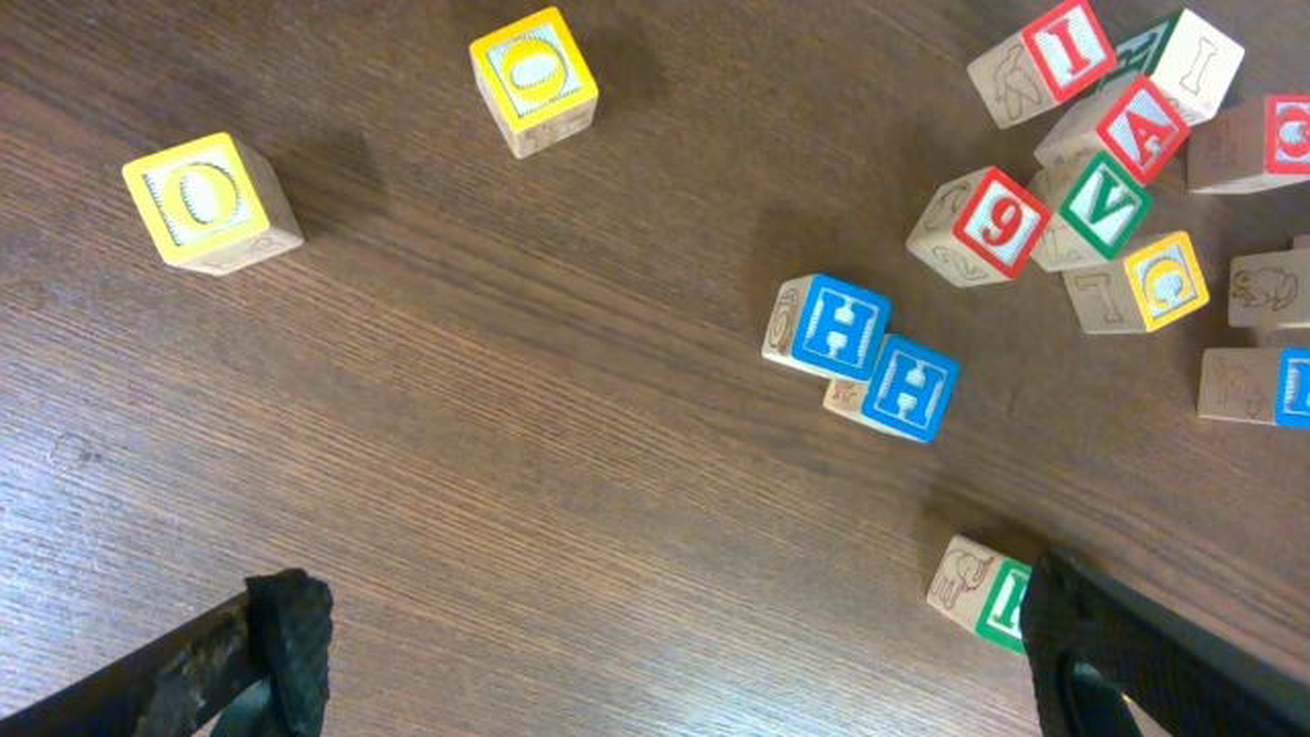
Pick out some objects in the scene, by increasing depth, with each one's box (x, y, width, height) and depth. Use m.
yellow letter block: [123, 133, 180, 143]; 0.189 m
yellow letter block: [471, 8, 127, 152]; 0.204 m
blue letter block: [792, 274, 100, 107]; 0.224 m
blue letter block: [862, 336, 98, 106]; 0.230 m
yellow letter block: [1062, 231, 148, 103]; 0.247 m

